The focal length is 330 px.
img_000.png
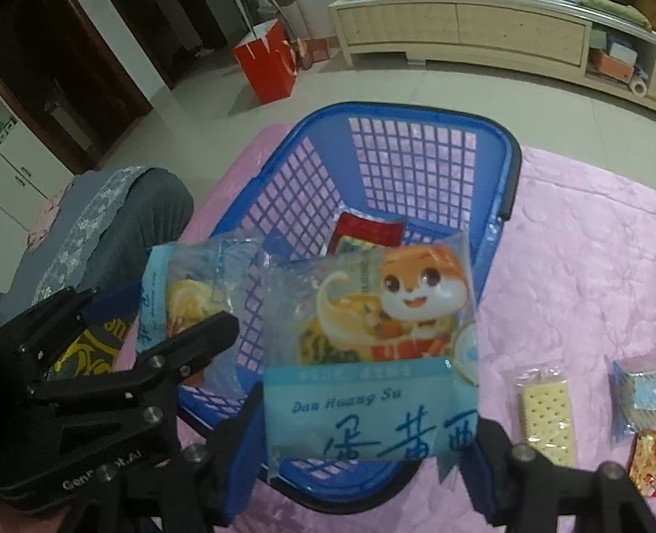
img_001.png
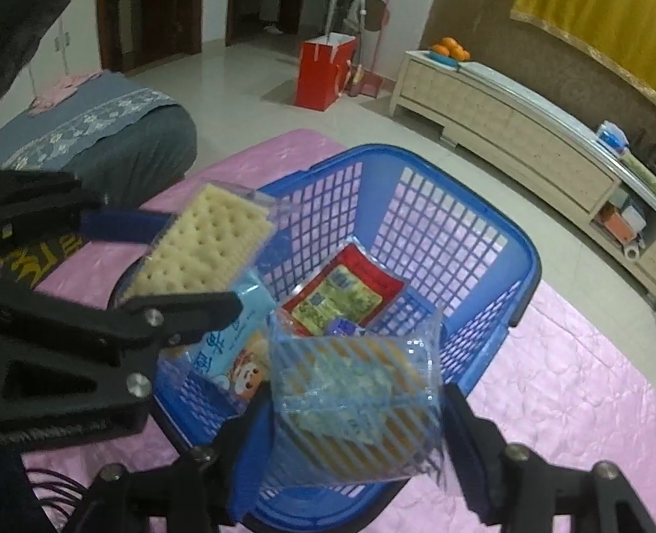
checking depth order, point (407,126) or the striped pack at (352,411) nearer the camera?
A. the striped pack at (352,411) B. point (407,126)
A.
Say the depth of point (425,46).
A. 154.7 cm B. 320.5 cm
A.
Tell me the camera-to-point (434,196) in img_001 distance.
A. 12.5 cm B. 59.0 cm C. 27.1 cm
C.
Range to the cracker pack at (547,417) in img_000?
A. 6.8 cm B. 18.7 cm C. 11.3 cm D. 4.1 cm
B.
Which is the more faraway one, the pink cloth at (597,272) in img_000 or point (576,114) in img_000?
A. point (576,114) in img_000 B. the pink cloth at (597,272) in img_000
A.
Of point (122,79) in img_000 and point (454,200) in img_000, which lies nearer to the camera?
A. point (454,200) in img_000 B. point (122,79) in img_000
A.
